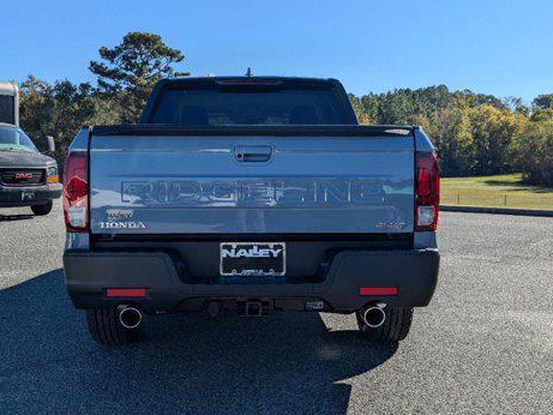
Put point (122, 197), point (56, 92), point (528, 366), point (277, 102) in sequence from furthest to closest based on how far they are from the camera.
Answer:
point (56, 92), point (277, 102), point (528, 366), point (122, 197)

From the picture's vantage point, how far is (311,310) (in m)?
3.60

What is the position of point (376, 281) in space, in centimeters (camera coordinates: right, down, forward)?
(57, 42, 351)

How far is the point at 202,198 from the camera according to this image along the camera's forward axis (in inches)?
136

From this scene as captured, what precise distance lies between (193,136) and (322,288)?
3.73ft

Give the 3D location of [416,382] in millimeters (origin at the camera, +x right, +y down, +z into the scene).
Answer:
(879, 1095, 3839)

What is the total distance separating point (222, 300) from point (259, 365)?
881 mm

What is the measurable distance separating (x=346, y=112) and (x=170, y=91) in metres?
1.47

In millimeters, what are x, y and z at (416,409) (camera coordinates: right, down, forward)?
(781, 1127, 3412)

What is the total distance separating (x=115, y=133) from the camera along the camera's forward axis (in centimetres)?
343

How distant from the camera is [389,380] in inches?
152

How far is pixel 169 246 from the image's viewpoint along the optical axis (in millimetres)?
3534

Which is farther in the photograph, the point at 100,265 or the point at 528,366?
the point at 528,366

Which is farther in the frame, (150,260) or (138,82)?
(138,82)

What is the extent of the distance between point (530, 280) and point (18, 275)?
20.1ft

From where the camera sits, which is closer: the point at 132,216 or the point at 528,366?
the point at 132,216

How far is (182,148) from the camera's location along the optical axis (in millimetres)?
3428

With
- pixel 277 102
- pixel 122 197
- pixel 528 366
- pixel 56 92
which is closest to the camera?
pixel 122 197

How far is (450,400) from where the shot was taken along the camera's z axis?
3.57m

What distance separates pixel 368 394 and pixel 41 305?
3.51m

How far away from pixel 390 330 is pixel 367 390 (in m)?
0.81

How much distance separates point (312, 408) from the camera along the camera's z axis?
3.41 metres

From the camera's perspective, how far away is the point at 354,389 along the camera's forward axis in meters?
3.71
